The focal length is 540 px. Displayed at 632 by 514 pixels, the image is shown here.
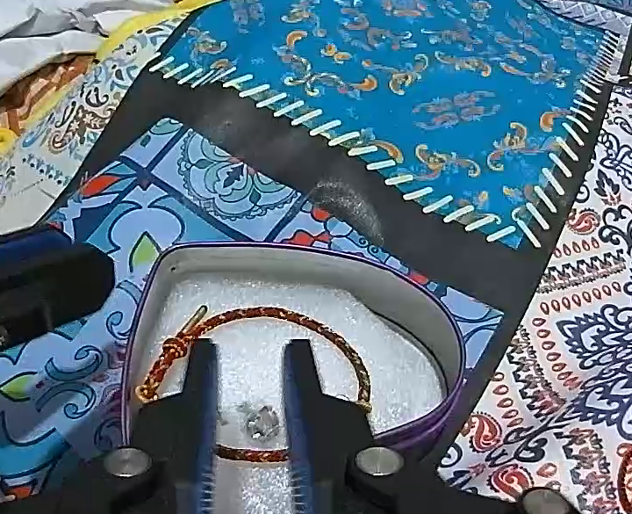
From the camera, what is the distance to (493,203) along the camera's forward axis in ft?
0.732

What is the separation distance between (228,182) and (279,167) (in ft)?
0.074

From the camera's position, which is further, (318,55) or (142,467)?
(318,55)

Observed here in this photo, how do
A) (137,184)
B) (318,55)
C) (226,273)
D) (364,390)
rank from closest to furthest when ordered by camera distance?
(364,390)
(226,273)
(137,184)
(318,55)

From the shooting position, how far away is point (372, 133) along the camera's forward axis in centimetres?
23.9

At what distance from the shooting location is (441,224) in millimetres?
219

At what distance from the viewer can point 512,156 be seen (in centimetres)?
23.4

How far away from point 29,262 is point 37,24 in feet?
1.949

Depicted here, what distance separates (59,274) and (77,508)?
0.070m

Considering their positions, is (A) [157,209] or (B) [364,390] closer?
(B) [364,390]

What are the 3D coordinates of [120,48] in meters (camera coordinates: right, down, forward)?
(-0.112, -0.121, 0.285)

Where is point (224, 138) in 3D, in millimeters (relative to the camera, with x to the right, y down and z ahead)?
(-41, -53, 236)

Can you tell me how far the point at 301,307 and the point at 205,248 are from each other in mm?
36

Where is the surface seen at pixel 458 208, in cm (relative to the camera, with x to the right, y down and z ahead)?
(6.0, -2.0, 22.3)

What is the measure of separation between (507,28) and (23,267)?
1.058ft

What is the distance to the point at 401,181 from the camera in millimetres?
230

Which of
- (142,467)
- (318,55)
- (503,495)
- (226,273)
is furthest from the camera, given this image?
(318,55)

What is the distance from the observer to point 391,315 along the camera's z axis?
169 mm

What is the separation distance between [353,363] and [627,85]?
0.774 feet

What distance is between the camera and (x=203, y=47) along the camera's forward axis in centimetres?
27.2

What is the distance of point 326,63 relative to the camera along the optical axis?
10.09 inches

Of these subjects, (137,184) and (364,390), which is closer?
(364,390)

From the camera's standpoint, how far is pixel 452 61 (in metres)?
0.264
